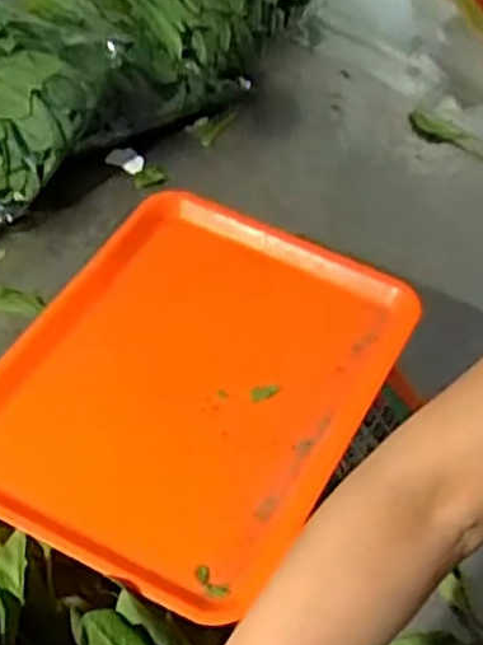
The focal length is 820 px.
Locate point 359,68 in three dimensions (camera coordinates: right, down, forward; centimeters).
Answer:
(14.3, -30.1, 102.5)

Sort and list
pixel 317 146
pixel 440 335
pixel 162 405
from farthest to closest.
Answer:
pixel 317 146
pixel 440 335
pixel 162 405

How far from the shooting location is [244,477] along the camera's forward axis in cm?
53.0

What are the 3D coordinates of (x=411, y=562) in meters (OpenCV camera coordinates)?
(0.078, 0.110, 0.362)

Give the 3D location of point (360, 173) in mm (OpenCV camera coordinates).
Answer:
(129, -158, 907)

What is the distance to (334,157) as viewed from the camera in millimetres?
927

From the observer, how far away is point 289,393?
0.569 metres

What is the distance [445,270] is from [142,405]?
427 millimetres

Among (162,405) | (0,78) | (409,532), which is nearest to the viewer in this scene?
(409,532)

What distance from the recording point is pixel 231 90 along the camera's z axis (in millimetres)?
951

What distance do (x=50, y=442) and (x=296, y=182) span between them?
1.533 ft

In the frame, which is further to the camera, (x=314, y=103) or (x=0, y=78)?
(x=314, y=103)

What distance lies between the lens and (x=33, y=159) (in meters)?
0.813

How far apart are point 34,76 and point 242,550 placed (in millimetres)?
522

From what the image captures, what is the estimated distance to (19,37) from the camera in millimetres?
846

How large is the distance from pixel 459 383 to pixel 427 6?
868 mm

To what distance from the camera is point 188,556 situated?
0.495 meters

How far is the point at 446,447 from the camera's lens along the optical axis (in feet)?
1.184

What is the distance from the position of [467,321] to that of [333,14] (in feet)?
1.741

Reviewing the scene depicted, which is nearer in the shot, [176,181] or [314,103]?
[176,181]

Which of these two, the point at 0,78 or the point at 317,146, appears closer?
the point at 0,78

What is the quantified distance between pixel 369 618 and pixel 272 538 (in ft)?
0.502

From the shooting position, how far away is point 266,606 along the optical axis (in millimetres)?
358
